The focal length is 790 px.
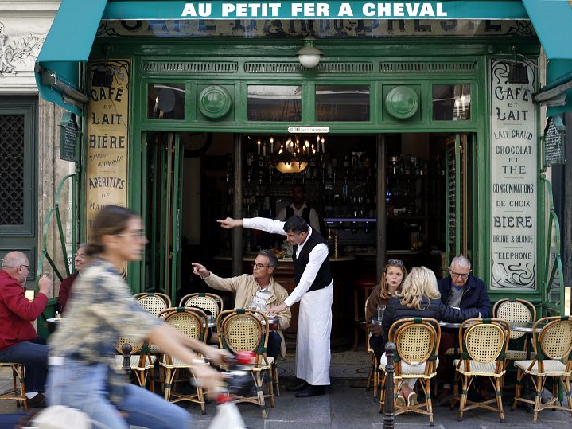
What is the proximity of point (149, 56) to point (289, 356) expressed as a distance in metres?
4.20

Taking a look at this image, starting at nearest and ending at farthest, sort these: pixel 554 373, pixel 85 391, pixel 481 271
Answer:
pixel 85 391 < pixel 554 373 < pixel 481 271

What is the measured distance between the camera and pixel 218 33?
8856 millimetres

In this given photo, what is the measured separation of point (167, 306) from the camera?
28.1 ft

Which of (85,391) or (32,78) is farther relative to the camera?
(32,78)

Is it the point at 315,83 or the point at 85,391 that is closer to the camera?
the point at 85,391

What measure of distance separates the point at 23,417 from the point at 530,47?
6894 mm

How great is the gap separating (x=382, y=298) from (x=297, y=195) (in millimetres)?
5310

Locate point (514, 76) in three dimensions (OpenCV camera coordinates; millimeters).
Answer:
(2529, -1525, 8744)

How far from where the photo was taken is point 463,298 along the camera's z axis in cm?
812

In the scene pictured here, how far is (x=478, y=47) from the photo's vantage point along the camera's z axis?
8801 millimetres

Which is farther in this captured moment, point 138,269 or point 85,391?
point 138,269

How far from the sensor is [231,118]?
8898 millimetres

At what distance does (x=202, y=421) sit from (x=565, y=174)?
513 cm

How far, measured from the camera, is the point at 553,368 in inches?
299

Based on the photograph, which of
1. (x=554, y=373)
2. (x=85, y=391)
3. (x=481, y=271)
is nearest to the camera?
(x=85, y=391)

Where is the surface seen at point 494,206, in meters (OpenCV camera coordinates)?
(2.32, -0.09, 8.78)

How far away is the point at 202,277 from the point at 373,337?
1.91 meters

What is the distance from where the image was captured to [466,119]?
8877 mm

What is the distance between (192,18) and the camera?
25.0ft

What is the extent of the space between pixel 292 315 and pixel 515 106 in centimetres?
389

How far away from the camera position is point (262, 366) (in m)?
7.52

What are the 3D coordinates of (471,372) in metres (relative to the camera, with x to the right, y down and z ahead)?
(1.73, 1.47, 7.36)
